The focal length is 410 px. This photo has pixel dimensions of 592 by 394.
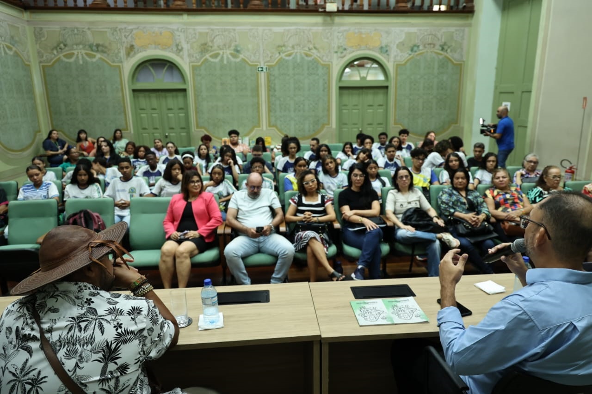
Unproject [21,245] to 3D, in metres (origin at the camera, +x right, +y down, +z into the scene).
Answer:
(-2.35, 0.42, 3.47)

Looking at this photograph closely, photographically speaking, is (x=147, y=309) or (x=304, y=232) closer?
(x=147, y=309)

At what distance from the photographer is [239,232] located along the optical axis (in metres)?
3.69

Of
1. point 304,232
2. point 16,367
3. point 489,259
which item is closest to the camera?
point 16,367

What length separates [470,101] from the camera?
367 inches

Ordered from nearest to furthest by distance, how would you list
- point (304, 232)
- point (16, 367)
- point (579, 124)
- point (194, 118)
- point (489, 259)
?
point (16, 367) < point (489, 259) < point (304, 232) < point (579, 124) < point (194, 118)

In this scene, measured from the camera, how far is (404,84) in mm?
9484

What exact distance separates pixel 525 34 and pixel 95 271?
339 inches

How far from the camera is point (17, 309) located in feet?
4.48

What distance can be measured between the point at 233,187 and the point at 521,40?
645 cm

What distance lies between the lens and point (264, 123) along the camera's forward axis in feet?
31.0

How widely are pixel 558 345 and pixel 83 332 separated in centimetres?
148

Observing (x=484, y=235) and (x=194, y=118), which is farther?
(x=194, y=118)

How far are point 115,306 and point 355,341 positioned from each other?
3.75ft

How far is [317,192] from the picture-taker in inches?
156

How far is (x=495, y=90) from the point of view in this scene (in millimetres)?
8867

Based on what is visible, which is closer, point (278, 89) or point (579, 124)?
point (579, 124)

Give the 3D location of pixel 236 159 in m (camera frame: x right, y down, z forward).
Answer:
(-0.89, -0.56, 6.05)

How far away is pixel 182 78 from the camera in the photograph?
912cm

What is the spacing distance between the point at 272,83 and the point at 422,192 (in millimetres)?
5971

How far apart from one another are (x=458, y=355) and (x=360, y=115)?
8.77 metres

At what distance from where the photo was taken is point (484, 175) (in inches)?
210

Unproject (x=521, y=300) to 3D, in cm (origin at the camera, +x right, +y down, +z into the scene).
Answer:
(69, 32, 125)
